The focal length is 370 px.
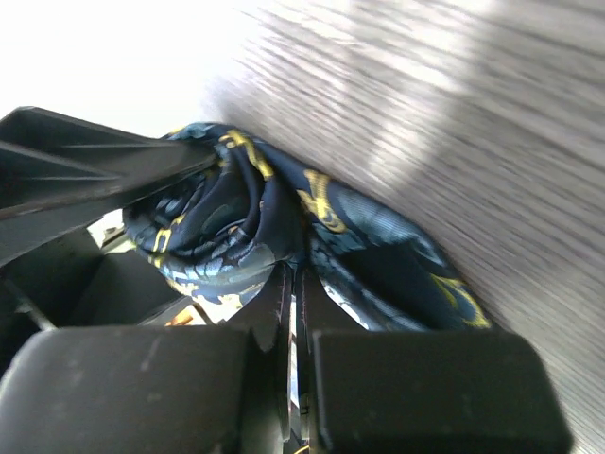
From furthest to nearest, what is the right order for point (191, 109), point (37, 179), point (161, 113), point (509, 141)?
point (161, 113), point (191, 109), point (37, 179), point (509, 141)

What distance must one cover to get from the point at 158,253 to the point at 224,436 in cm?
11.9

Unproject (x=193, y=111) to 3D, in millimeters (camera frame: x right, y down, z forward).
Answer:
(-55, -57, 182)

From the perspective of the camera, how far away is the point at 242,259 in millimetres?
123

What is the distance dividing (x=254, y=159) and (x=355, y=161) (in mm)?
44

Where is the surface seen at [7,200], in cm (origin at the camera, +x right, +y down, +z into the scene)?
(-9.8, -0.9, 12.1)

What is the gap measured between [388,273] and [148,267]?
13.6 cm

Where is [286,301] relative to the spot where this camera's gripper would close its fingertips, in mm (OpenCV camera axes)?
(-2, 3, -46)

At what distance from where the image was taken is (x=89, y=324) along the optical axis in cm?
17.1

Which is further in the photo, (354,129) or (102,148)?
(102,148)

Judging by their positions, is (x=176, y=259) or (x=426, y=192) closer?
(x=426, y=192)

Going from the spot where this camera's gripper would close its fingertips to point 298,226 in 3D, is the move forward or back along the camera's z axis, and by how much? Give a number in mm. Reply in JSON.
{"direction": "back", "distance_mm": 21}

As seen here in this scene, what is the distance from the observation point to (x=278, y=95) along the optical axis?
110mm

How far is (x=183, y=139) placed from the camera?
5.76 inches

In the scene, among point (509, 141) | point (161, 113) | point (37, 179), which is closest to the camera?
point (509, 141)

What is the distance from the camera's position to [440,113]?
6.9cm

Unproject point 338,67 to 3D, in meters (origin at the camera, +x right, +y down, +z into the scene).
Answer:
(0.008, -0.036, 0.083)

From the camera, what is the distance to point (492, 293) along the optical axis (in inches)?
3.45

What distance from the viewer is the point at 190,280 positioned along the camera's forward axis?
137mm

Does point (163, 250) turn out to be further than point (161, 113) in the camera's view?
No

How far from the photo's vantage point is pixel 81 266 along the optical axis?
7.28 inches

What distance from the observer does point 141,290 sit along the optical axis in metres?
0.182

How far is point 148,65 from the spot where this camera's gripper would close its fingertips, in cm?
13.9

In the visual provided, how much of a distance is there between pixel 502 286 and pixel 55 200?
132 mm

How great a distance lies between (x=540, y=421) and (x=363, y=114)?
2.77 inches

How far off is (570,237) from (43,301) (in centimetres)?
19.0

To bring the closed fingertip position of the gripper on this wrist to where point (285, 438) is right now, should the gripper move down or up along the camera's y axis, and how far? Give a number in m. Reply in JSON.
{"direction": "down", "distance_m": 0.030}
